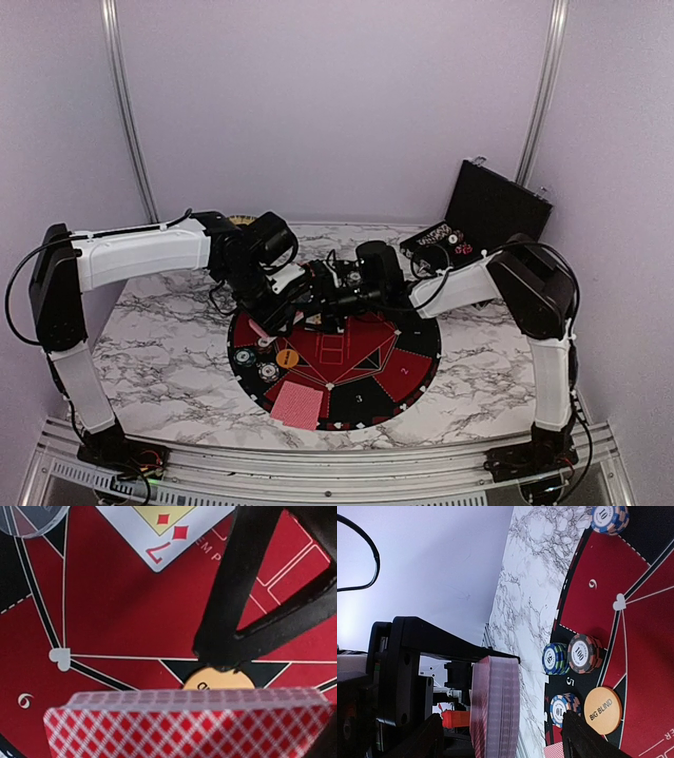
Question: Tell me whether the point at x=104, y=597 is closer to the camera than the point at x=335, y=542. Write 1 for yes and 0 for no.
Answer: 0

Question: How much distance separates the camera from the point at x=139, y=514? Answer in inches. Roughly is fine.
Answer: approx. 7 inches

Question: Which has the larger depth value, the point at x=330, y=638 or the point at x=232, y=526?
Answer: the point at x=330, y=638

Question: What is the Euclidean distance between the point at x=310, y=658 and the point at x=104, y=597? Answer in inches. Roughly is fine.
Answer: approx. 5 inches

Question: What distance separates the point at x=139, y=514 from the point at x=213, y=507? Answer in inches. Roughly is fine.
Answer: approx. 2 inches

